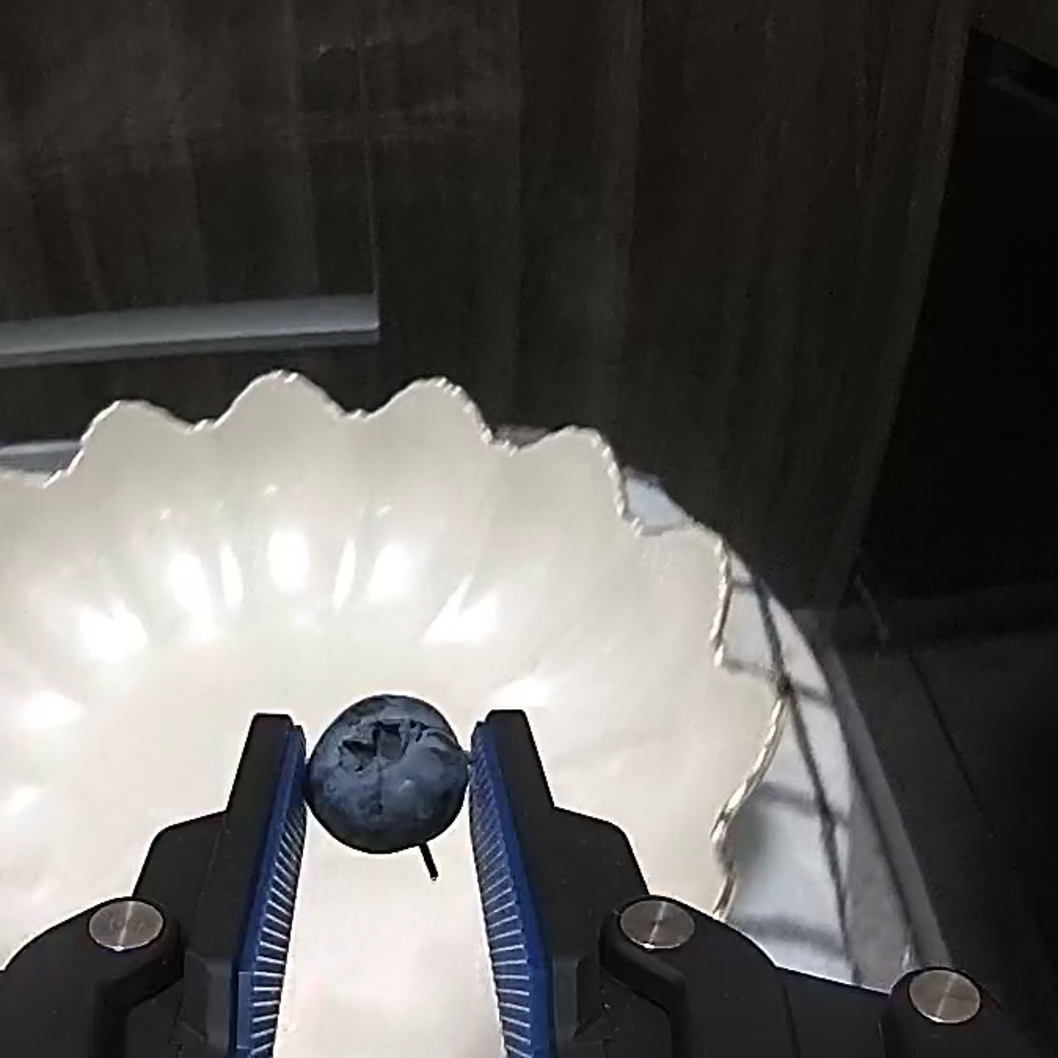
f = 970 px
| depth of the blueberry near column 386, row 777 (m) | 0.109 |
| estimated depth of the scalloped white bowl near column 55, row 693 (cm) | 32.8 |
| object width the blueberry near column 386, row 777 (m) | 0.020 |
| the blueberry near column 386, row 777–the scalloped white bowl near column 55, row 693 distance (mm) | 252 |
